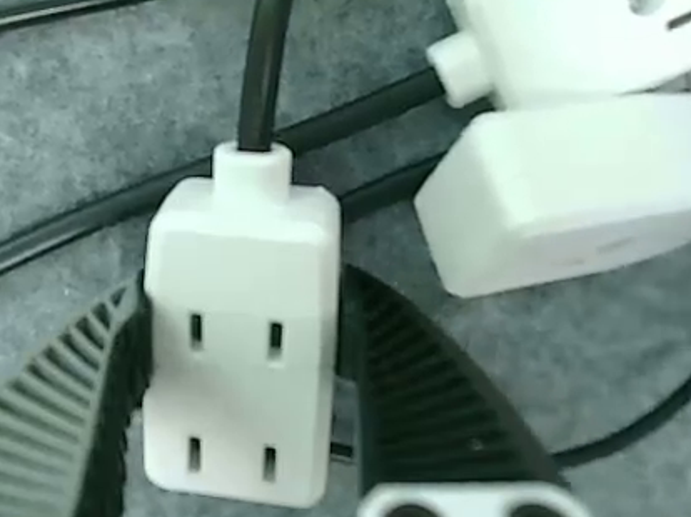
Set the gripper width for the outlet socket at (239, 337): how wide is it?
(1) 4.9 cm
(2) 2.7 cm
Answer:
2
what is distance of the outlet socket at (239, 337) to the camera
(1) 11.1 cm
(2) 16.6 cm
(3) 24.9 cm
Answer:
1
